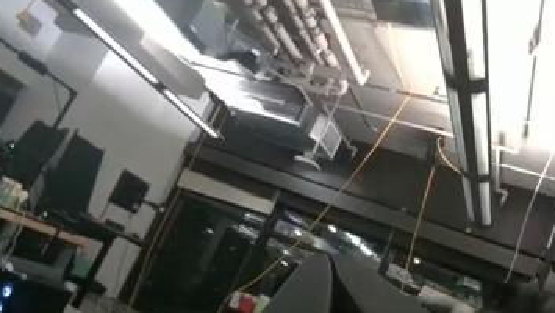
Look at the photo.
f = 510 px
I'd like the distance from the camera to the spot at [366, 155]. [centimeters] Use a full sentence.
The spot at [366, 155] sits 520.0 cm from the camera.
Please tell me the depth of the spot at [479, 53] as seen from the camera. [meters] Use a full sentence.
From the viewpoint of this photo, the spot at [479, 53] is 2.483 m away.
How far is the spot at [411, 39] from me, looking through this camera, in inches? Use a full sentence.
Looking through the camera, the spot at [411, 39] is about 141.8 in away.
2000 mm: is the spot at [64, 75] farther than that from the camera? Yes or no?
Yes
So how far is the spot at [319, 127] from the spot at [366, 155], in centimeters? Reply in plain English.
Straight-line distance, the spot at [319, 127] to the spot at [366, 155]: 61.5 cm.
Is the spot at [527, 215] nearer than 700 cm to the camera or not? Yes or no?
Yes
